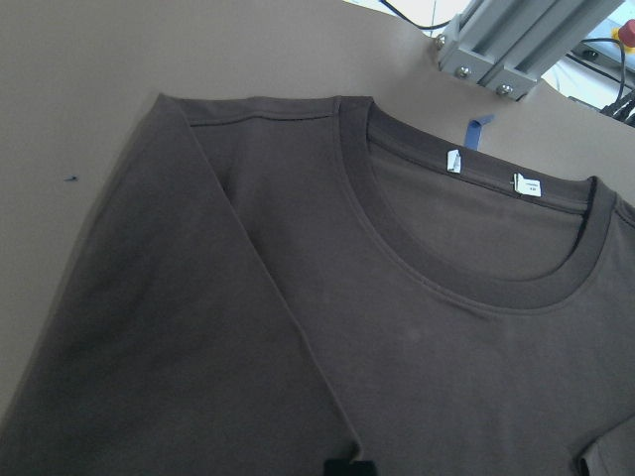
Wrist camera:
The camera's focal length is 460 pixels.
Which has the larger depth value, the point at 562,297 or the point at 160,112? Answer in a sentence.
Depth comparison of the point at 562,297 and the point at 160,112: the farther is the point at 562,297.

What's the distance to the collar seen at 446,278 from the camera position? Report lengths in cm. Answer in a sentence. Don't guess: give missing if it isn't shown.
Relative to the camera, the collar seen at 446,278 sits at a depth of 26.5 centimetres.

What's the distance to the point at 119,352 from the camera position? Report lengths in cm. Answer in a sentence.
The image puts the point at 119,352 at a depth of 20.2 centimetres.

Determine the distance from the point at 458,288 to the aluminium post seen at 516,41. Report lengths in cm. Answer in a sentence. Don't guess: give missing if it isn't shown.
The direct distance between the point at 458,288 and the aluminium post seen at 516,41 works out to 15.6 centimetres.

